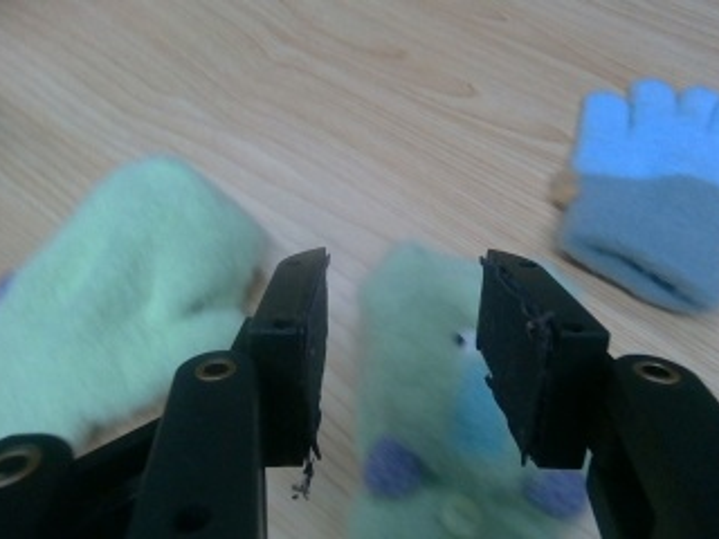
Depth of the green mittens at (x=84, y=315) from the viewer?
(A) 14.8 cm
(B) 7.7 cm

(A) 14.8 cm

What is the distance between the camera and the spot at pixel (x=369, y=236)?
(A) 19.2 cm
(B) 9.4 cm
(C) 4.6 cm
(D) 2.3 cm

(A) 19.2 cm

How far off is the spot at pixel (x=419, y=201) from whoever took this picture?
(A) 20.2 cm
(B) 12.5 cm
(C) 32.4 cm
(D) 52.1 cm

(A) 20.2 cm

